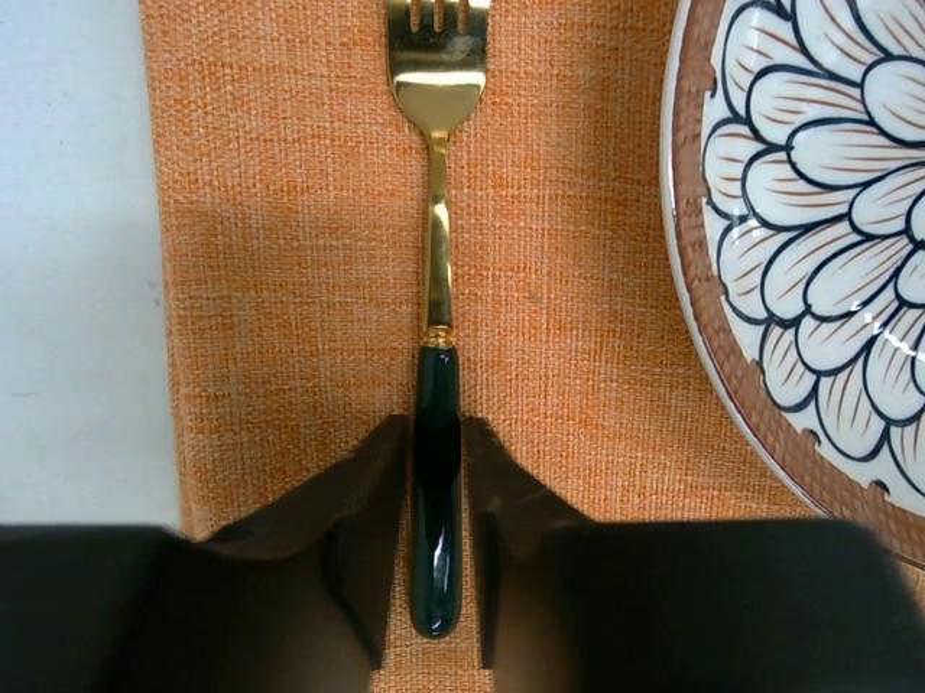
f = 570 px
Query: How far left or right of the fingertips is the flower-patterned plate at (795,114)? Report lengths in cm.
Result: 8.2 cm to the right, more or less.
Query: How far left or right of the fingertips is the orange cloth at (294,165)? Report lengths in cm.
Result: 3.4 cm to the left, more or less.
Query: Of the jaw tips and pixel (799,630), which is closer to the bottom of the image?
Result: Pixel (799,630) is nearer the bottom of the image than the jaw tips.
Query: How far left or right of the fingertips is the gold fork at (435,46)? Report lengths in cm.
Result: 0.1 cm to the left, more or less.
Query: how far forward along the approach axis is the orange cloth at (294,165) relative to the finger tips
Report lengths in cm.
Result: 3.6 cm in the pointing direction.
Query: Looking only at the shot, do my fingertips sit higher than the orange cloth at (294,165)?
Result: No.
